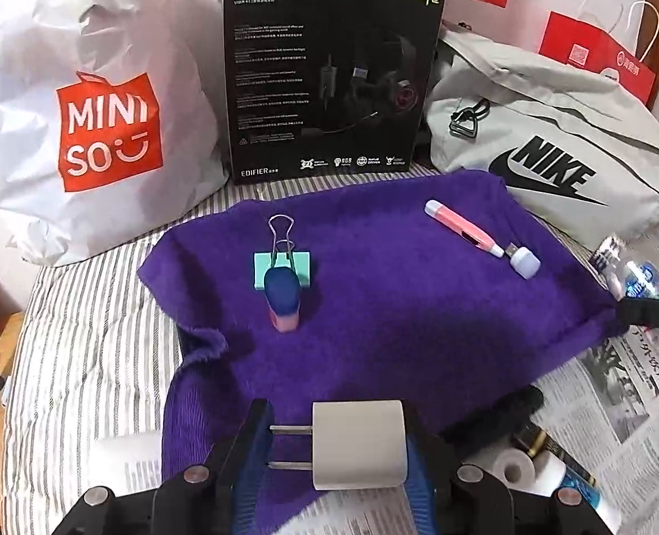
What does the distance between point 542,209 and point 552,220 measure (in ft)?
0.071

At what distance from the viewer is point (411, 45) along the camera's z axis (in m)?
0.294

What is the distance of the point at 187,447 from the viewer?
0.454 ft

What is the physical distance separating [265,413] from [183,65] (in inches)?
9.99

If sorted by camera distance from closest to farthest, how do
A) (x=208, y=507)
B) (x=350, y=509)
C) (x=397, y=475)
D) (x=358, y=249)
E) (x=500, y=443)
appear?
(x=208, y=507) → (x=397, y=475) → (x=350, y=509) → (x=500, y=443) → (x=358, y=249)

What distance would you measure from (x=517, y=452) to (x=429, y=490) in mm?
129

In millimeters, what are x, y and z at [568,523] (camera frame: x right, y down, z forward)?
(53, 53, 46)

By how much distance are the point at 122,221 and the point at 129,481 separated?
21.5cm

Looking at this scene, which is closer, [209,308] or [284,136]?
[209,308]

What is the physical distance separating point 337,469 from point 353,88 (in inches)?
13.24

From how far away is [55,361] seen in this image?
204 millimetres

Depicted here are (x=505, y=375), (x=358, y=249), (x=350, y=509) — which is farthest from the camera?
(x=358, y=249)

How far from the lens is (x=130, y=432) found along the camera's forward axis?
176 mm

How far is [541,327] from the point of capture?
248 millimetres

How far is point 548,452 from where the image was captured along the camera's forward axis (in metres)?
0.152

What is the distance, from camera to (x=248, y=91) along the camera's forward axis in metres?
0.294

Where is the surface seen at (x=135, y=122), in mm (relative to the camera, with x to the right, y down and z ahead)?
(-137, -110, 205)

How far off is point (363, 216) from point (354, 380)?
0.161 meters

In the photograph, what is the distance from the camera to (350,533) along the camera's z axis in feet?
0.475

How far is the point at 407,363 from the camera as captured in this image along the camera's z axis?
0.219 metres

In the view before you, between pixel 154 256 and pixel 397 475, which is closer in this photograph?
pixel 397 475

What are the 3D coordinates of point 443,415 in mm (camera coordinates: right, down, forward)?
(72, 91, 193)

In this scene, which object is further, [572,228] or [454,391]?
[572,228]
